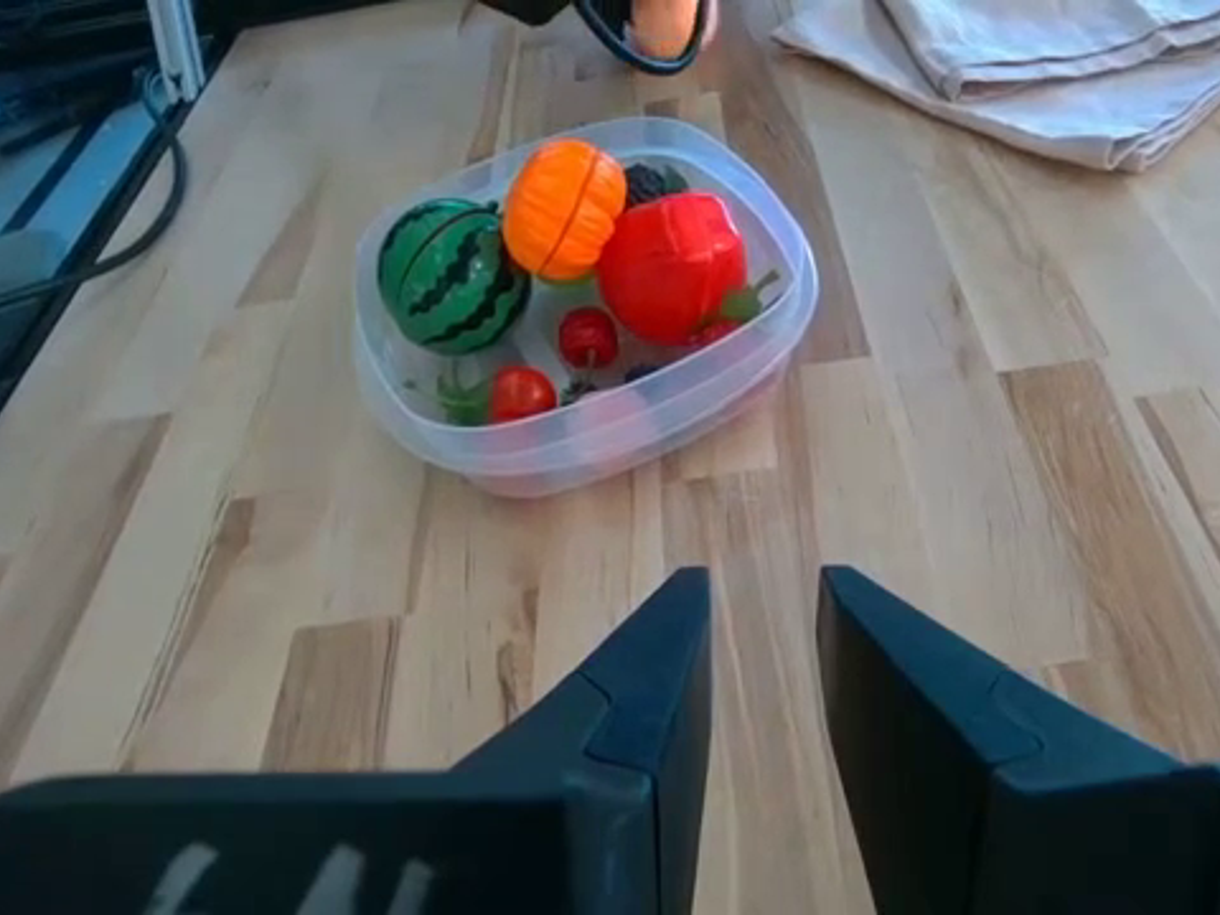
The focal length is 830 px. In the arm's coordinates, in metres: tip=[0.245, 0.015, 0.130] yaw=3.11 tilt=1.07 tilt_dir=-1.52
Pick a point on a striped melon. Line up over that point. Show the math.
Striped melon: pixel (453, 283)
Where the gripper would land: (818, 874)
Gap right in the image ≈ -0.113 m
Gap up in the image ≈ 0.189 m
Image right, in the arm's axes = (cos(yaw), sin(yaw)) = (cos(3.11), sin(3.11)) = (-1.000, 0.032)
Image up, in the arm's axes = (-sin(yaw), cos(yaw)) = (-0.032, -1.000)
Move = gap right × image right + gap up × image up = -0.113 × (-1.000, 0.032) + 0.189 × (-0.032, -1.000) = (0.107, -0.193) m
Goal = tip + move = (0.245, 0.015) + (0.107, -0.193) = (0.352, -0.178) m
Length of the move = √(0.107² + (-0.193)²) = 0.221 m
Lined up before moving (within 0.02 m)? 0.221 ≥ 0.02, so no
